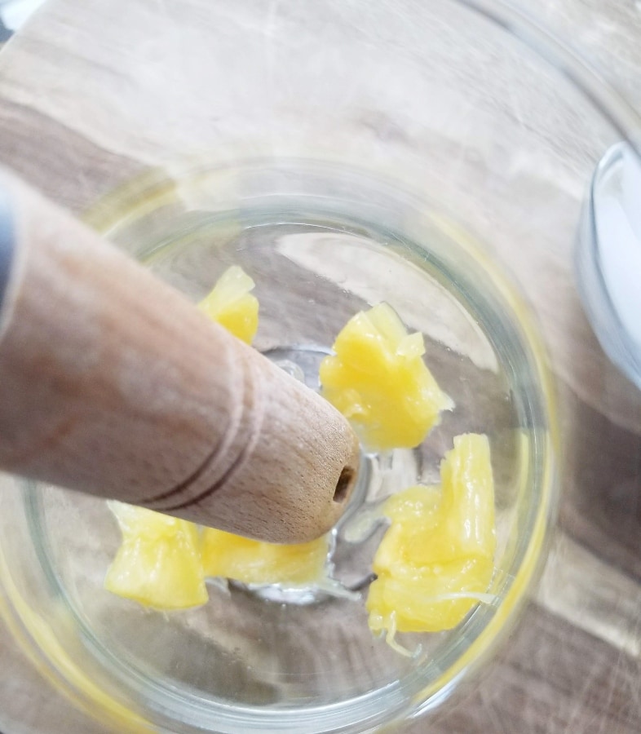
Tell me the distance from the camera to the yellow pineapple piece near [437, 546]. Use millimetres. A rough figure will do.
152
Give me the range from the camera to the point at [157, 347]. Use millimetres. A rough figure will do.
99
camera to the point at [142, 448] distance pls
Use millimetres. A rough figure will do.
102
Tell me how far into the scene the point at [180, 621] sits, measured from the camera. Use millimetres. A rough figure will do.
158
